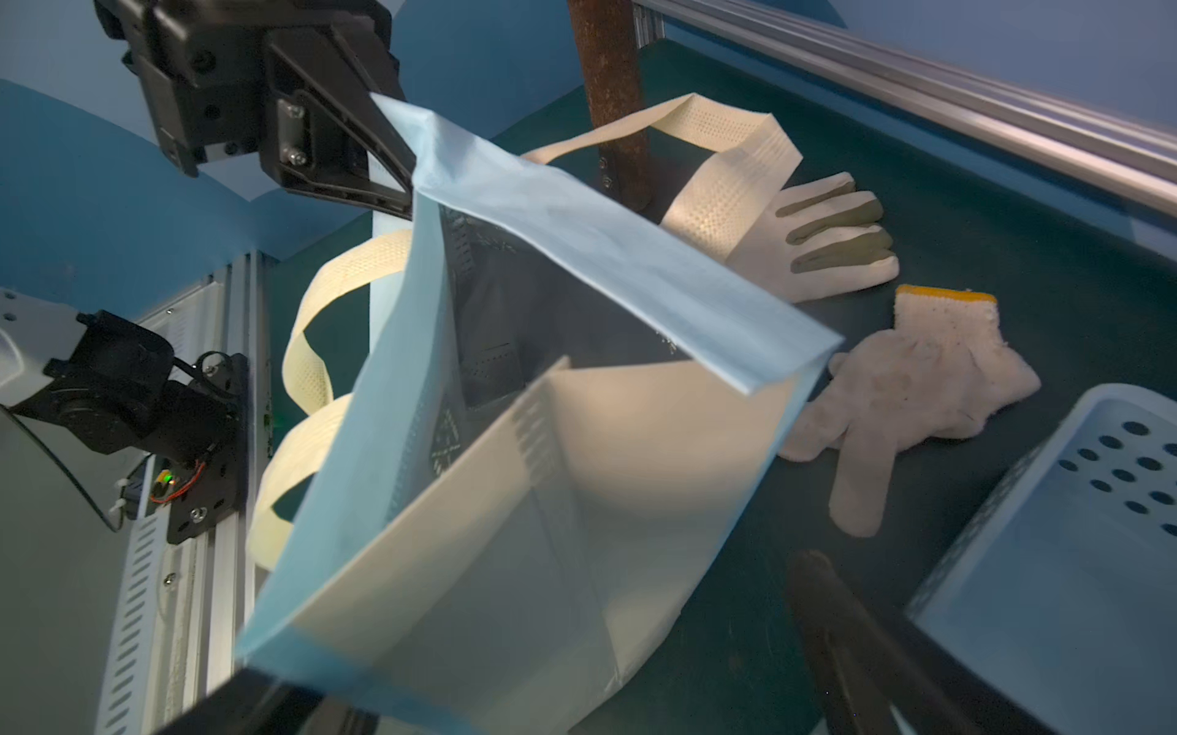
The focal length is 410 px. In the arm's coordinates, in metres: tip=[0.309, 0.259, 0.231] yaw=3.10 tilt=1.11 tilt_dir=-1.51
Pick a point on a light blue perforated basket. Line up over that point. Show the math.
Light blue perforated basket: at (1048, 595)
Going straight down, the gripper lands at: (656, 638)
Offset right in the picture ≈ 0.220 m
Offset up in the picture ≈ 0.017 m
Picture right, in the arm's axes = (cos(yaw), sin(yaw)) = (cos(3.10), sin(3.10)) = (-0.999, 0.042)
Picture up, in the arm's axes = (-sin(yaw), cos(yaw)) = (-0.042, -0.999)
Move = offset right · picture right + offset up · picture up = 0.220 · (-0.999, 0.042) + 0.017 · (-0.042, -0.999) = (-0.220, -0.008) m
Goal = tip + move = (0.309, 0.259) + (-0.220, -0.008) = (0.089, 0.251) m
Length of the move = √((-0.220)² + (-0.008)²) = 0.220 m
Lined up already (within 0.02 m)? 0.220 ≥ 0.02, so no
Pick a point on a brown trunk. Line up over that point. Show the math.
Brown trunk: at (623, 85)
Going straight down, the gripper lands at: (656, 638)
Offset right in the picture ≈ 0.013 m (measured parallel to the ground, though from here the point appears left of the landing spot)
Offset up in the picture ≈ 0.377 m
Picture right, in the arm's axes = (cos(yaw), sin(yaw)) = (cos(3.10), sin(3.10)) = (-0.999, 0.042)
Picture up, in the arm's axes = (-sin(yaw), cos(yaw)) = (-0.042, -0.999)
Move = offset right · picture right + offset up · picture up = 0.013 · (-0.999, 0.042) + 0.377 · (-0.042, -0.999) = (-0.029, -0.376) m
Goal = tip + move = (0.309, 0.259) + (-0.029, -0.376) = (0.280, -0.117) m
Length of the move = √((-0.029)² + (-0.376)²) = 0.377 m
Lined up already (within 0.02 m)? 0.377 ≥ 0.02, so no
